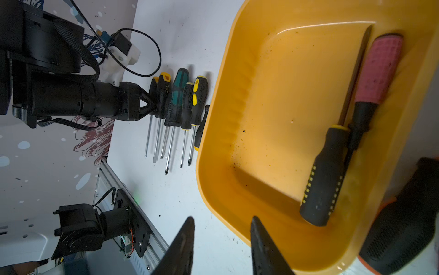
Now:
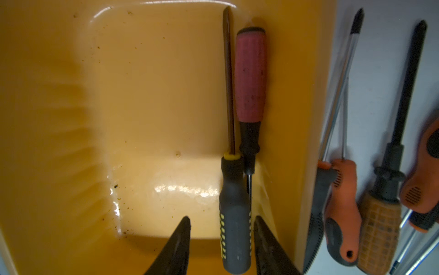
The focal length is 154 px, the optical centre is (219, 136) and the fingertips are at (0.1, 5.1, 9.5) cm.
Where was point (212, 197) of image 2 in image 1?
[307, 161]
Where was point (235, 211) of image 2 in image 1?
[328, 167]
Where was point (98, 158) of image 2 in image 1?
[244, 109]
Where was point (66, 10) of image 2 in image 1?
[268, 30]
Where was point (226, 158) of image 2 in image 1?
[334, 127]
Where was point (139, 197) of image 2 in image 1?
[254, 143]
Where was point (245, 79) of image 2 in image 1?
[372, 68]
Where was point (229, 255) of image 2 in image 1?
[309, 200]
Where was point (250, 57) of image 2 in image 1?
[382, 53]
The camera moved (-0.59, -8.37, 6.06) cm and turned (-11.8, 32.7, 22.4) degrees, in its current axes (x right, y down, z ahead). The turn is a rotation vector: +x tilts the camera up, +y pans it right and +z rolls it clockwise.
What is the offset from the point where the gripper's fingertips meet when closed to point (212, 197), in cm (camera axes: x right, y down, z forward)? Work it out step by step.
In image 1: (307, 161)
Lens distortion: small
With the camera's turn undone = (307, 161) rotated by (11.8, -32.7, -22.4) degrees = (209, 113)
Disparity in y = 113 − 197 = -84 px
Pixels from centre = 113 − 136 = -23 px
Depth = (focal length × move down − pixels from centre × move ahead) / disparity = (154 × (-8.37) − (-23) × 6.06) / (-84) = (-1288.98 − (-139.38)) / (-84) = -1149.6 / (-84) = 13.7 cm
Right of the camera ≈ -0.6 cm
Down from the camera ≈ 5.1 cm
From the fingertips = (right, down, depth) − fingertips = (-0.6, 5.1, 13.7) − (0.1, 5.1, 9.5) = (-0.7, 0.0, 4.2) cm
Between the fingers? no
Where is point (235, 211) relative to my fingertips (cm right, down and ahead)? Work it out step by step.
In image 1: (328, 167)
Lens distortion: small
With the camera's turn undone = (328, 167) rotated by (11.8, -32.7, -22.4) degrees = (225, 112)
Disparity in y = 112 − 211 = -99 px
Pixels from centre = 112 − 136 = -24 px
Depth = (focal length × move down − pixels from centre × move ahead) / disparity = (154 × (-8.37) − (-24) × 6.06) / (-99) = (-1288.98 − (-145.44)) / (-99) = -1143.54 / (-99) = 11.6 cm
Right of the camera ≈ 1.2 cm
Down from the camera ≈ 5.2 cm
From the fingertips = (right, down, depth) − fingertips = (1.2, 5.2, 11.6) − (0.1, 5.1, 9.5) = (1.1, 0.1, 2.1) cm
Between the fingers? no
